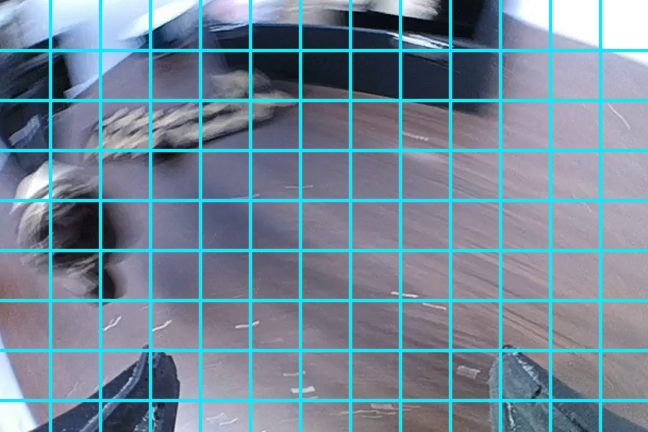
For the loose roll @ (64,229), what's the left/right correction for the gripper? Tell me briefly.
11.1 cm left, approximately.
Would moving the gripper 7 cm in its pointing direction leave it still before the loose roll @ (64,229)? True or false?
False
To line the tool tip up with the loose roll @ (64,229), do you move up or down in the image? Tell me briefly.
Needs to go up.
